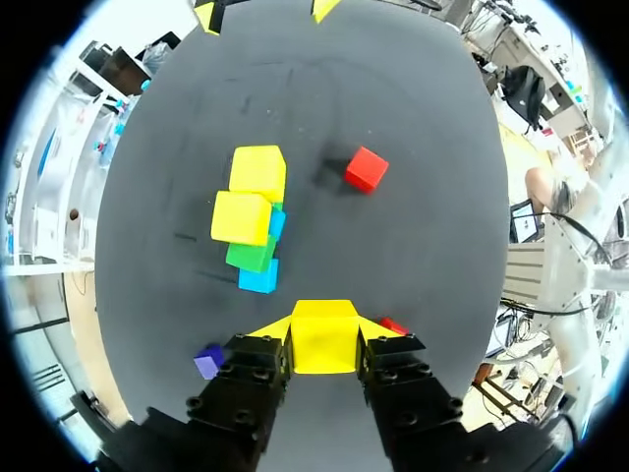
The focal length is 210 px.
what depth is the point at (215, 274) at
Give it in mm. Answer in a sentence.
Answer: The point at (215, 274) has a depth from the camera of 204 millimetres.
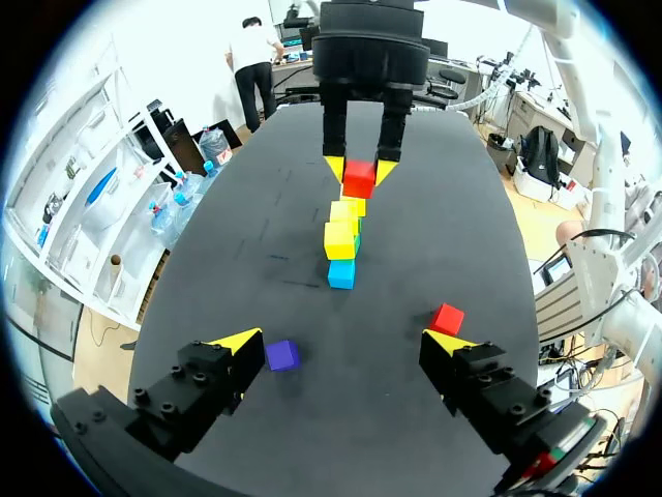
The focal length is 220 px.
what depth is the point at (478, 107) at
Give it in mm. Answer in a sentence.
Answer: The point at (478, 107) has a depth from the camera of 1731 millimetres.
